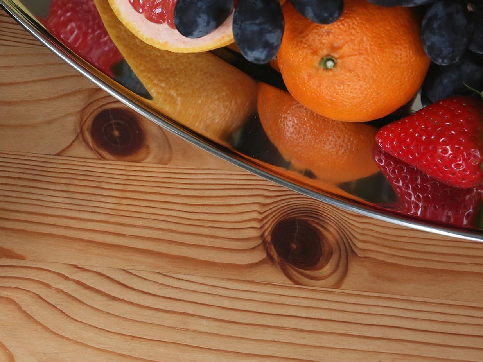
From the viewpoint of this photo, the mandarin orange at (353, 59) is 15 inches away.
